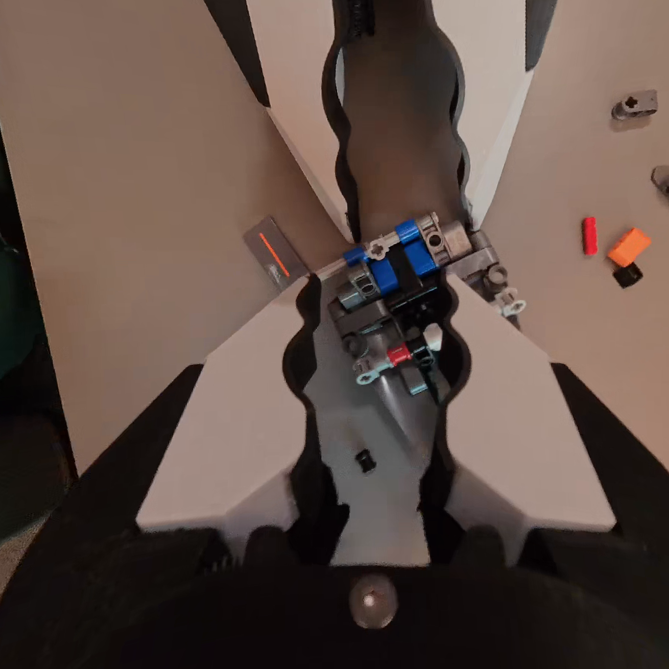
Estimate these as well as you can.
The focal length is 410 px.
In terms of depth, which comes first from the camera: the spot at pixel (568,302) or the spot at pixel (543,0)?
The spot at pixel (543,0) is nearer.
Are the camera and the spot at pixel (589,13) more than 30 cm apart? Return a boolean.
False
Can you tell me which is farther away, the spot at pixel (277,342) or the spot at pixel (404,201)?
The spot at pixel (404,201) is further.
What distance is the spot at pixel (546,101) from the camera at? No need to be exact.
Estimated at 16 cm.
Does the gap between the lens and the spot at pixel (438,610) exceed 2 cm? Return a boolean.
True
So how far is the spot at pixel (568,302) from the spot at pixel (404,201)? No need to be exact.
Estimated: 8 cm.
